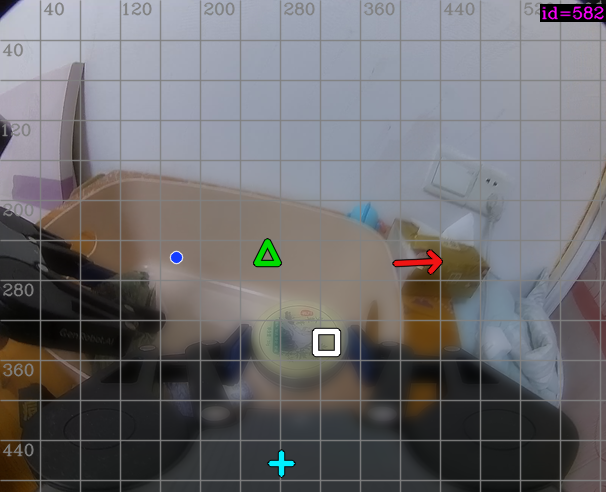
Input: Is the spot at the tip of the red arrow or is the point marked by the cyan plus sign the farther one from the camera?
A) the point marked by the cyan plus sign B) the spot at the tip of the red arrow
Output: B
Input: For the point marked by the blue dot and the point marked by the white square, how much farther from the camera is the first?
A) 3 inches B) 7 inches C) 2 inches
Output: B
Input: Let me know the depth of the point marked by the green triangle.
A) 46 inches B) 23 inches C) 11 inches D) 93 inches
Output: C
